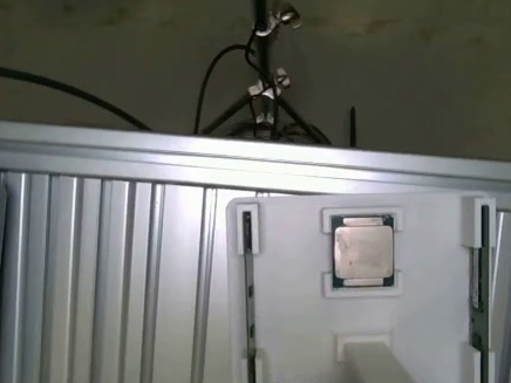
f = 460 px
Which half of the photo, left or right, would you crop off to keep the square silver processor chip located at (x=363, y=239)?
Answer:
left
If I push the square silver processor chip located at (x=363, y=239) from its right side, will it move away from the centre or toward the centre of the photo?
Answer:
toward the centre
